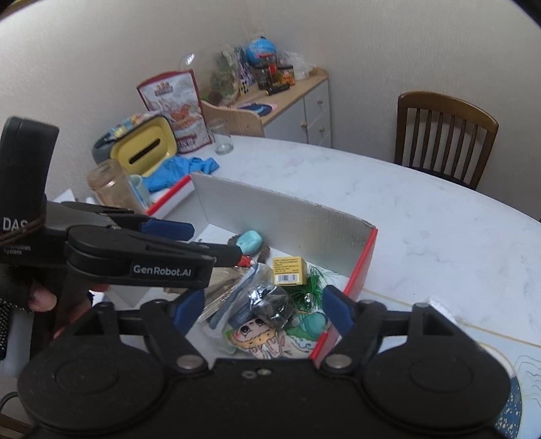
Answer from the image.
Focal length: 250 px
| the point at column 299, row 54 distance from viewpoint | 93.6 centimetres |
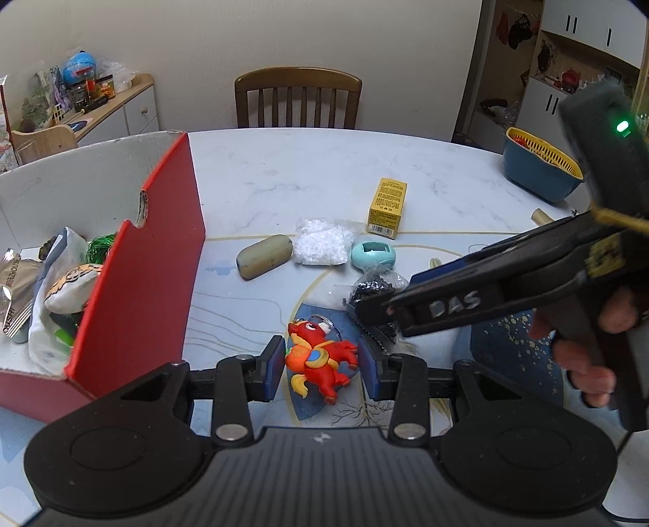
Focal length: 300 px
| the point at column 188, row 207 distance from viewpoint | 22.6 centimetres |
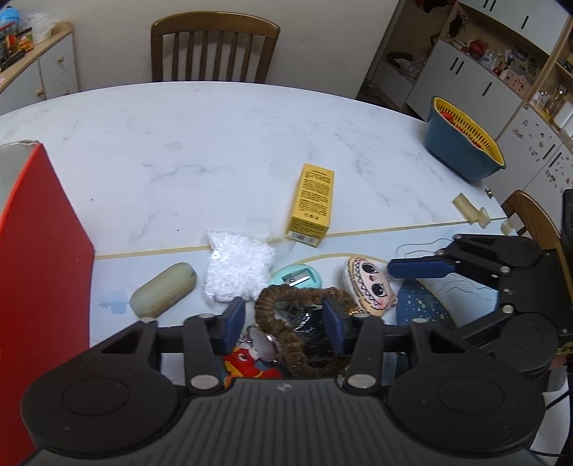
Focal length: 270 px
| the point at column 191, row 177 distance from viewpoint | 24.4 centimetres |
